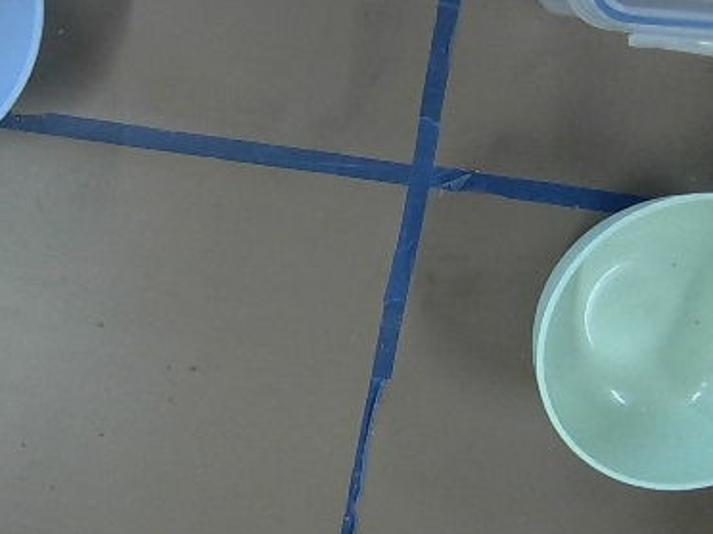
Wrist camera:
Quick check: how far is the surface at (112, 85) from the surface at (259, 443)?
19.0cm
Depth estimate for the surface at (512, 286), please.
44.3cm
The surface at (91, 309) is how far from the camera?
42.4cm
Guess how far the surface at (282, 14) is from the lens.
40.1cm
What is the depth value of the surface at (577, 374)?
43.7cm
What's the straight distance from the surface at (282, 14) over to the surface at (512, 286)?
17.0cm
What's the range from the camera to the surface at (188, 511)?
45.4cm
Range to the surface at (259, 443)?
44.9cm
